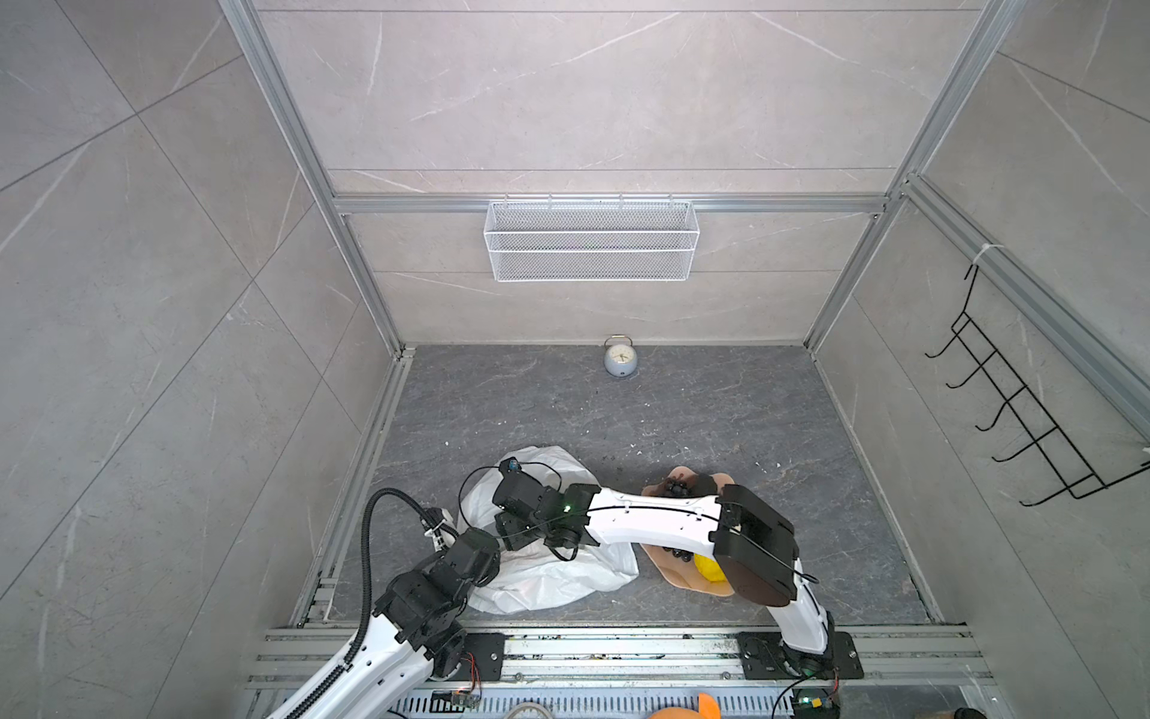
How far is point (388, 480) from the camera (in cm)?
97.3
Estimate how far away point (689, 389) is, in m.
1.133
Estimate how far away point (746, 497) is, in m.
0.509
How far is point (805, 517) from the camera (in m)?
0.916
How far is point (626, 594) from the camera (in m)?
0.818
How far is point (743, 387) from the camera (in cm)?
114.3
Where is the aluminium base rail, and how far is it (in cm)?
(505, 674), 73.8 cm
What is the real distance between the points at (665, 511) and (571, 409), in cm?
57.7
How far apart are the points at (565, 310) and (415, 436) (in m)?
0.494
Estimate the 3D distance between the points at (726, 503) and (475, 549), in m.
0.345
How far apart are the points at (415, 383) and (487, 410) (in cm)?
22.4
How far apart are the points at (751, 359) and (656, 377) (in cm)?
27.7
